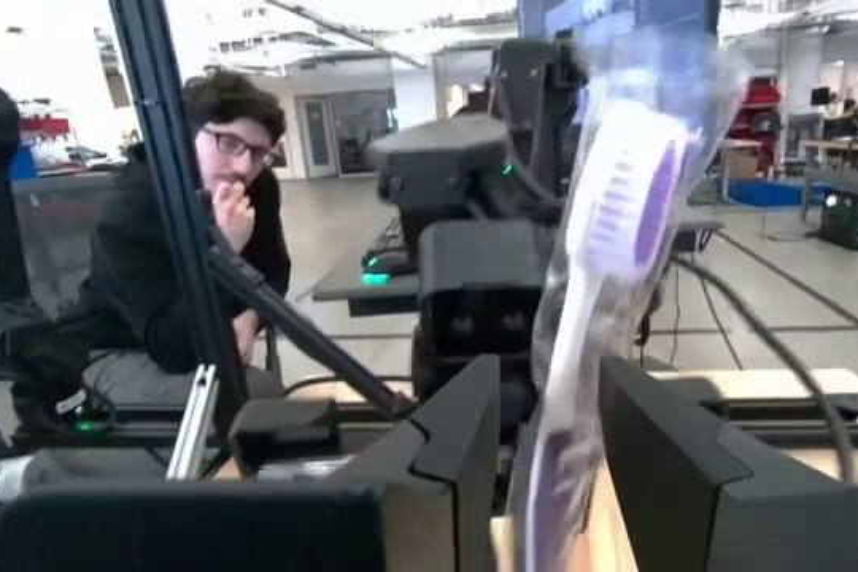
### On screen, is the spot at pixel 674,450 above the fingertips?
No.

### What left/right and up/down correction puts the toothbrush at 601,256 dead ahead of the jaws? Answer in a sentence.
Lining the jaws up with the toothbrush at 601,256 requires a translation of 1.0 cm right and 2.4 cm up.

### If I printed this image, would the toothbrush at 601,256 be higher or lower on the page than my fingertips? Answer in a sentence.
The toothbrush at 601,256 is higher in the image.

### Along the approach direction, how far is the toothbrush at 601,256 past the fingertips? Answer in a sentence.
Measured along the approach axis, the fingertips are short of the toothbrush at 601,256 by 0.7 cm.

